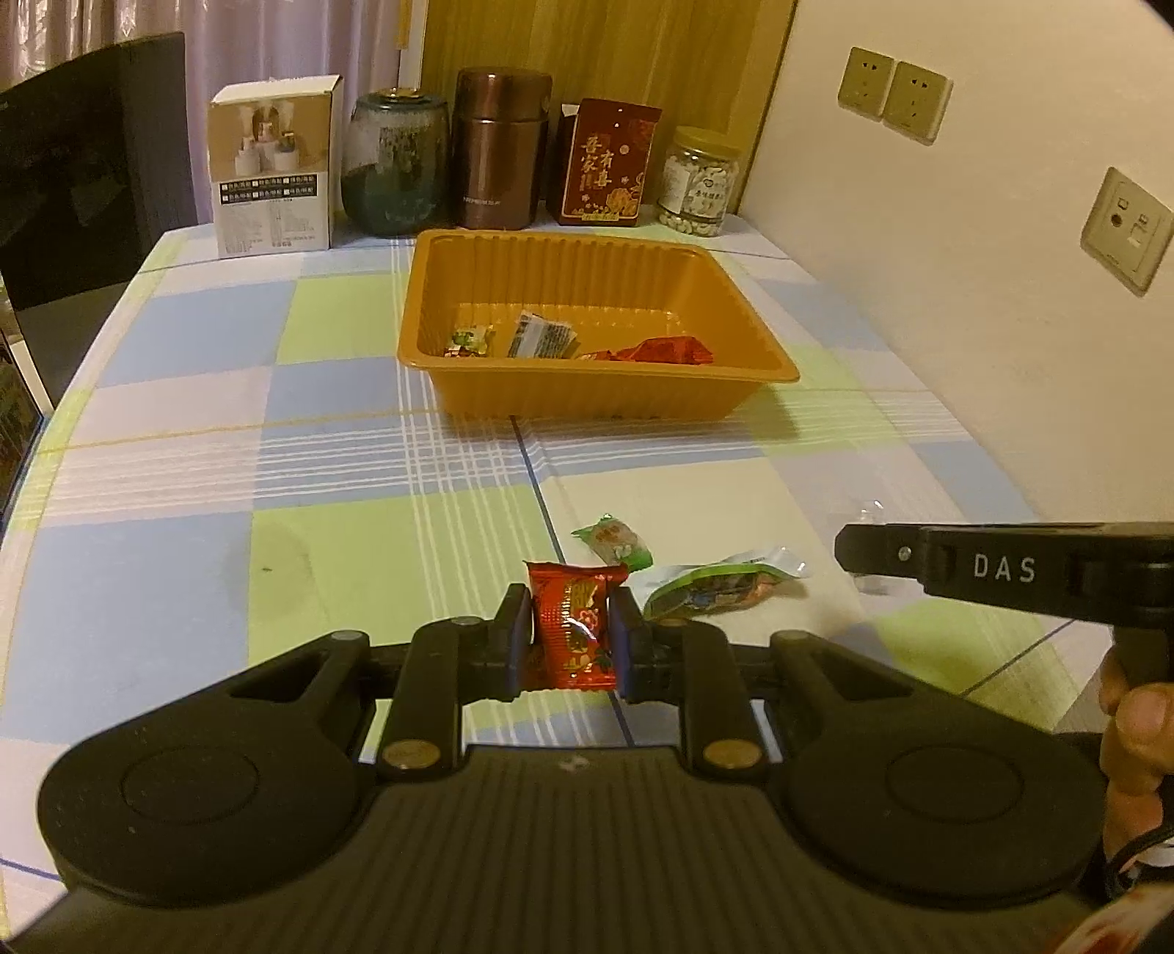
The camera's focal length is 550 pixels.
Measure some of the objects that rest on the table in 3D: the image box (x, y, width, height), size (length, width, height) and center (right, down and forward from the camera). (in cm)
- green snack packet: [626, 547, 183, 72]; [11.0, 3.6, 3.8]; [7.3, 5.6, 29.1] cm

